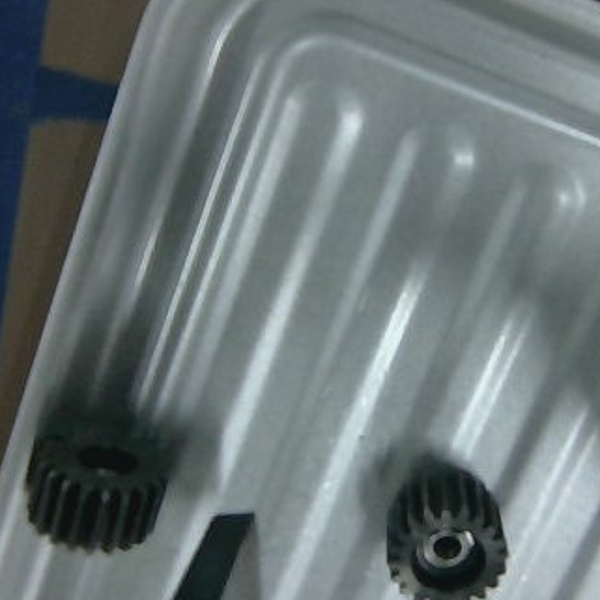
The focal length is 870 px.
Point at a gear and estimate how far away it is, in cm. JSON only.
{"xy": [445, 542], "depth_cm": 15.6}
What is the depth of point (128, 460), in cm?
14.9
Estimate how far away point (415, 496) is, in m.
0.157
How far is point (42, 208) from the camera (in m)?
0.150
